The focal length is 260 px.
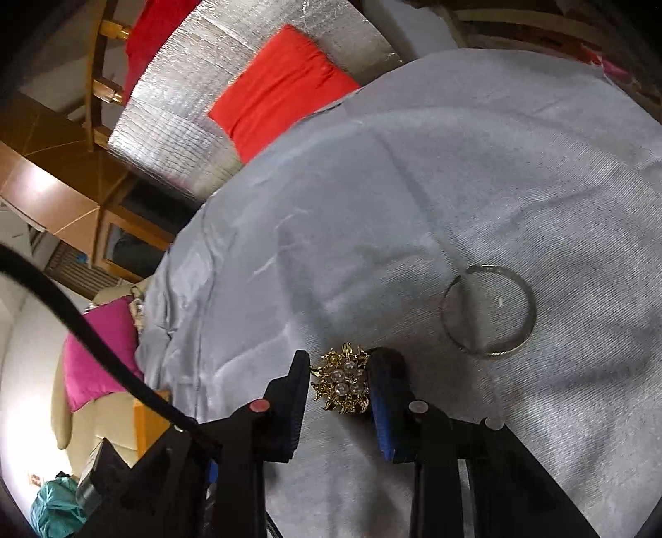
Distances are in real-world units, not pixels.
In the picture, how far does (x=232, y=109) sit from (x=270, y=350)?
751mm

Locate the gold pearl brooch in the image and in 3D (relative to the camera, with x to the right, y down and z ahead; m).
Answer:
(342, 383), at (0.004, 0.045, 0.115)

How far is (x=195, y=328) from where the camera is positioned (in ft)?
1.469

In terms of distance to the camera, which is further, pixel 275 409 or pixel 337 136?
pixel 337 136

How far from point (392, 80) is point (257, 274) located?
41.7 cm

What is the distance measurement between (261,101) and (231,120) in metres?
0.137

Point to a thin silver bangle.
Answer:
[488,311]

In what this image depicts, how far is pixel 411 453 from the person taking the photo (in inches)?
2.47

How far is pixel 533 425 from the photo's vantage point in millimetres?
80

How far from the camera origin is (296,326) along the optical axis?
8.87 inches

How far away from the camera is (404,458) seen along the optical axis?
0.063 meters

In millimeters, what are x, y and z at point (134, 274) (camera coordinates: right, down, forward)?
(-956, -75, 940)

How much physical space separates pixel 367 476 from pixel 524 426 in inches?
3.80

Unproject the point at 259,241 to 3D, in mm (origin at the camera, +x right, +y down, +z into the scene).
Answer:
(-117, -76, 380)

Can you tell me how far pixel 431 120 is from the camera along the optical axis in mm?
211

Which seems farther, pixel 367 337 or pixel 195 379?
pixel 195 379

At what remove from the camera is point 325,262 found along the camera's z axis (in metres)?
0.236

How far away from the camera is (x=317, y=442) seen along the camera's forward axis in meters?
0.160

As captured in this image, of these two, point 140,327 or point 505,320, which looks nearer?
point 505,320
